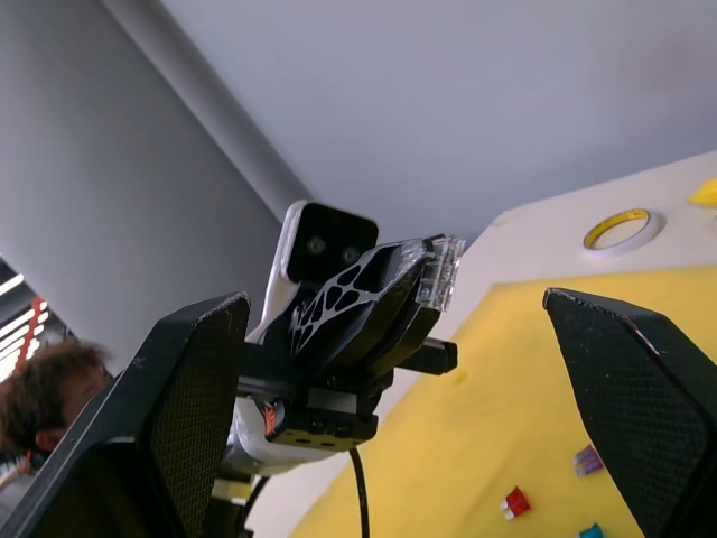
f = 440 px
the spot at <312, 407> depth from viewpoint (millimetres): 155
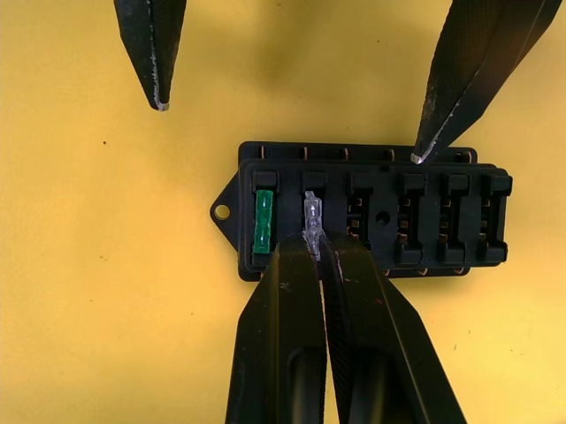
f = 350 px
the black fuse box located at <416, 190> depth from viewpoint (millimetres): 112
